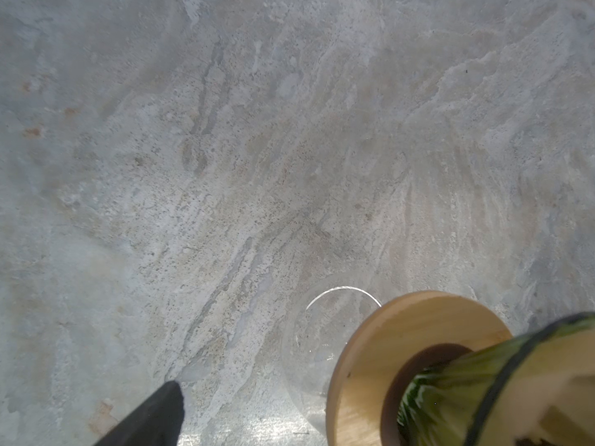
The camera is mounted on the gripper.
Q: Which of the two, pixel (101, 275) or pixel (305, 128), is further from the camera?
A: Pixel (305, 128).
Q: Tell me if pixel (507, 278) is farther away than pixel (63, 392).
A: yes
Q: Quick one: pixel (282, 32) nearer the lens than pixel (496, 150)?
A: yes
